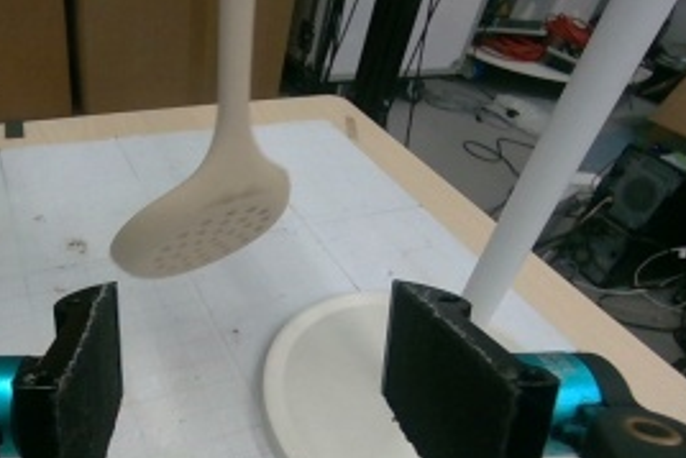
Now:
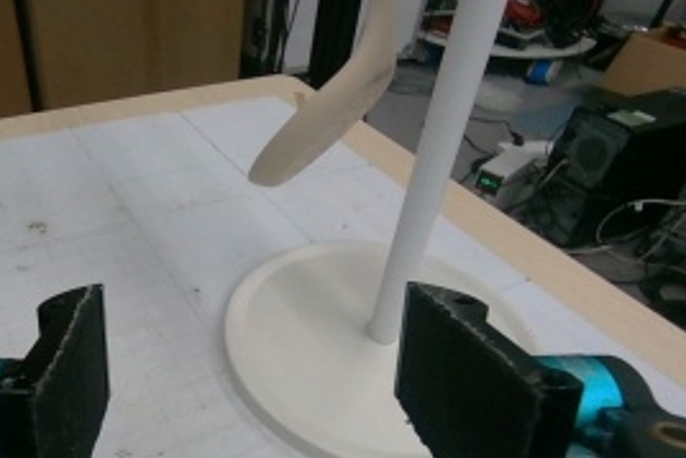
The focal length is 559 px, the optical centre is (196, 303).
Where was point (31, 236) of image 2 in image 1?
[71, 255]
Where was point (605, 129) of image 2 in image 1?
[656, 170]
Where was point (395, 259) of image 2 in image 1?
hidden
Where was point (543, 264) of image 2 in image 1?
[594, 333]
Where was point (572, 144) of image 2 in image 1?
[619, 182]
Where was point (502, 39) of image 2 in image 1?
[555, 63]
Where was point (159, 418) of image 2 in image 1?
out of view
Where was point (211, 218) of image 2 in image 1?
[254, 252]
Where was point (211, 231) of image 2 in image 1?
[253, 266]
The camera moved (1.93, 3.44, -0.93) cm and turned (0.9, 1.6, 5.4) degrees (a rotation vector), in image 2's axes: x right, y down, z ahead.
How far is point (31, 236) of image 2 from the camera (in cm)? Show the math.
In image 1: (71, 255)
Lens distortion: small
Without the rotation = (71, 255) rotated by (-0.9, -1.6, -5.4) degrees = (51, 276)
Parallax in y = 276 - 236 = 40 px
Pixels from centre = 276 - 303 = -27 px
Depth = (focal length * move down - pixels from centre * move ahead) / parallax = (559 * 3.44 - (-27) * (-0.93)) / 40 = (1922.96 - 25.11) / 40 = 1897.85 / 40 = 47.4 cm
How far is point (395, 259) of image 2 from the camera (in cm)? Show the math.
In image 1: hidden, so can't triangulate
Depth ≈ 31.9 cm
